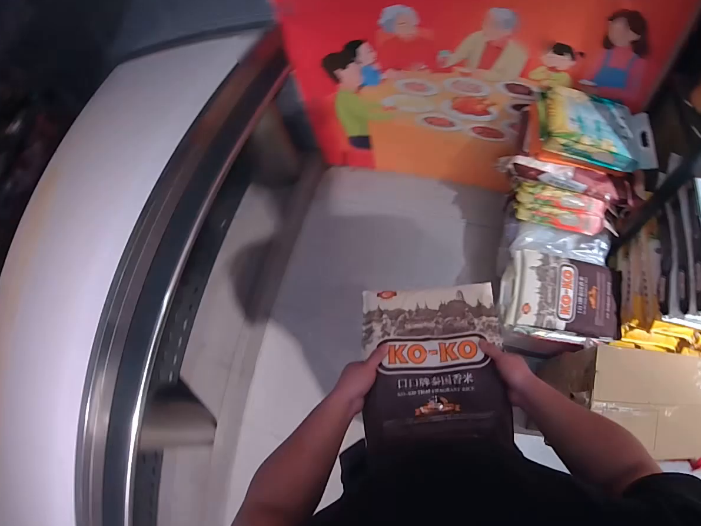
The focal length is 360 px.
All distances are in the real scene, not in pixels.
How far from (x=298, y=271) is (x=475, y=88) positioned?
3.895 ft

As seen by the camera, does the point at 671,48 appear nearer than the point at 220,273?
Yes

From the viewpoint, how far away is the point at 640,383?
707 millimetres

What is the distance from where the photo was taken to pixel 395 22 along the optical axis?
1.057 metres

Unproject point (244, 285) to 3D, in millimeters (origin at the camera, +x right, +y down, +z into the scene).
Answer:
(-538, 108, 1757)

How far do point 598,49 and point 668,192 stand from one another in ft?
1.779

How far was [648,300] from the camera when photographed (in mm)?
877

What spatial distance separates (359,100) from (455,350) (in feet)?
4.097

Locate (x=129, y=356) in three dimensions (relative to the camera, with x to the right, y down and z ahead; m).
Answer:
(-0.654, 0.250, 0.873)

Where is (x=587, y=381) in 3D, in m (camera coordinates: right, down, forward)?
(0.627, 0.325, 0.785)

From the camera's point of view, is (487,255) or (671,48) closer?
(671,48)

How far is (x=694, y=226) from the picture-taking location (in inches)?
26.81

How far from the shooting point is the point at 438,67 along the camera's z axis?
117.9 centimetres

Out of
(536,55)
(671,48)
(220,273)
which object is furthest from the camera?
(220,273)

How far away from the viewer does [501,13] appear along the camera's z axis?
88.6cm

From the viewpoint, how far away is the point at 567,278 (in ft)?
3.646

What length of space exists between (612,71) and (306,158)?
1.570 meters

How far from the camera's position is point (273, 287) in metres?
1.802

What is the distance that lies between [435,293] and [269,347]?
118.2 cm

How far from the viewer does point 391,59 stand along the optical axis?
4.043 feet

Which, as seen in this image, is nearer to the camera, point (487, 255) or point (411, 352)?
point (411, 352)

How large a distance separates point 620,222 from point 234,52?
1.545 meters

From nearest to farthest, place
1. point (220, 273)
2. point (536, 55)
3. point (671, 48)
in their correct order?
point (671, 48), point (536, 55), point (220, 273)
